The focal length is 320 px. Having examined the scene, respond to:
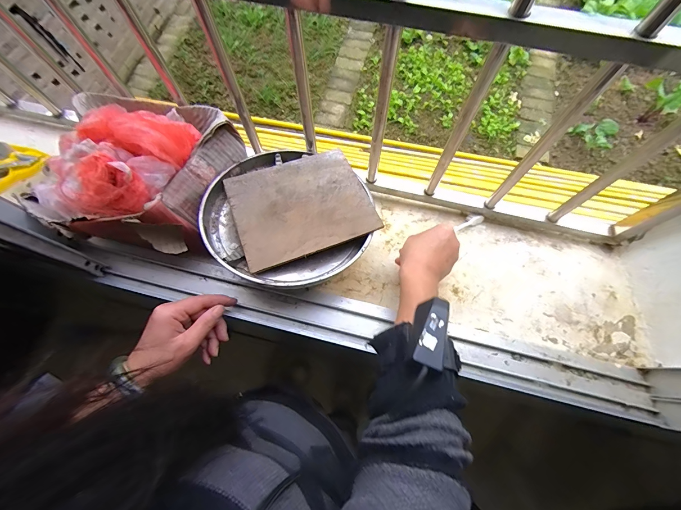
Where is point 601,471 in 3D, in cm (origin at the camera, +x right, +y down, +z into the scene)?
(97.2, 80.6, 119.9)

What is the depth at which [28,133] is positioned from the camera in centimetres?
65.1

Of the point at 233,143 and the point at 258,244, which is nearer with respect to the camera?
the point at 258,244

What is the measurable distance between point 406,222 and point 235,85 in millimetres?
337

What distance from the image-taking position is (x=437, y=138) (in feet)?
8.41

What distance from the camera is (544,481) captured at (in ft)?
4.03

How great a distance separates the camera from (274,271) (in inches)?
16.57

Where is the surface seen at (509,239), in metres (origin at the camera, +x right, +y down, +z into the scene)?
(0.290, -0.027, 0.555)

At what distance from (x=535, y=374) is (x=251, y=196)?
1.493 ft

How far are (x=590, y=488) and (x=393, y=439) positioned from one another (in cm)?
146.3

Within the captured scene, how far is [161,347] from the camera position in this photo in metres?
0.37

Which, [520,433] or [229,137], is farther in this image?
[520,433]

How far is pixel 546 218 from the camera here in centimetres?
53.7

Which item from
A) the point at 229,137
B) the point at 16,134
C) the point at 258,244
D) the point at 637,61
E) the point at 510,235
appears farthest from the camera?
the point at 16,134

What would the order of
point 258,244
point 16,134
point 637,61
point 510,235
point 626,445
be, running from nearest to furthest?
point 637,61 → point 258,244 → point 510,235 → point 16,134 → point 626,445

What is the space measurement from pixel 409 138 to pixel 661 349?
2454 mm

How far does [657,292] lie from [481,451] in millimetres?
1082

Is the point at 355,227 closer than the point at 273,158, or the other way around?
the point at 355,227

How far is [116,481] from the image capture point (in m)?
0.17

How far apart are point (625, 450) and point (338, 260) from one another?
1488mm

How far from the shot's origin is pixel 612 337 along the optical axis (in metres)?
0.47

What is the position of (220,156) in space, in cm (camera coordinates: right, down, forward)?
(-18.2, -14.9, 48.8)

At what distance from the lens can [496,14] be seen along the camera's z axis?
0.28m
